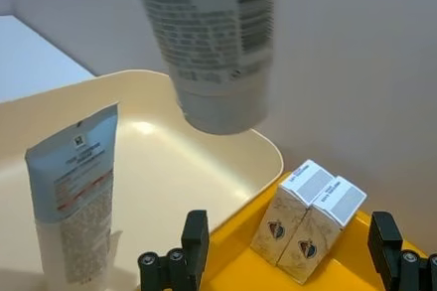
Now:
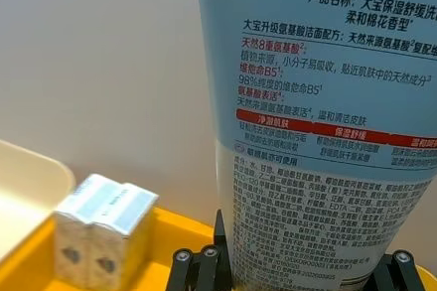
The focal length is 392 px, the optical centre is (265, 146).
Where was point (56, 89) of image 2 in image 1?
[294, 73]
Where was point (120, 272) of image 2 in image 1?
[318, 260]
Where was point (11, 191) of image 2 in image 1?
[216, 157]
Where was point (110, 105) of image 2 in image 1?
[345, 98]
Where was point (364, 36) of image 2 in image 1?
moved
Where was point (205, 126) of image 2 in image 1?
out of view
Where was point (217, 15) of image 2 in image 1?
moved
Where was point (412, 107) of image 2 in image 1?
out of view
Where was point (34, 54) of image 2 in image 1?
[286, 37]
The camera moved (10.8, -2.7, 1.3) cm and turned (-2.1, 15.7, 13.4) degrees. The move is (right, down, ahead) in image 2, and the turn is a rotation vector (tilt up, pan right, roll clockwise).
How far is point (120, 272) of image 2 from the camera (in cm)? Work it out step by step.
Same point in image 1: (318, 260)
Lens distortion: small
Without the rotation = (318, 260) rotated by (2.1, -15.7, -13.4) degrees = (234, 241)
Disparity in x = 234 - 120 = 114 px
Pixels from centre = 234 - 265 = -31 px
Depth = (focal length × move right - pixels from centre × move ahead) / disparity = (392 × 10.8 - (-31) × 1.3) / 114 = (4233.6 - (-40.3)) / 114 = 4273.9 / 114 = 37.5 cm
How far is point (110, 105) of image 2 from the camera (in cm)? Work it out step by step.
Same point in image 1: (345, 98)
Lens distortion: small
Without the rotation = (345, 98) rotated by (2.1, -15.7, -13.4) degrees = (223, 80)
Disparity in x = 223 - 110 = 113 px
Pixels from centre = 223 - 265 = -42 px
Depth = (focal length × move right - pixels from centre × move ahead) / disparity = (392 × 10.8 - (-42) × 1.3) / 113 = (4233.6 - (-54.6)) / 113 = 4288.2 / 113 = 37.9 cm
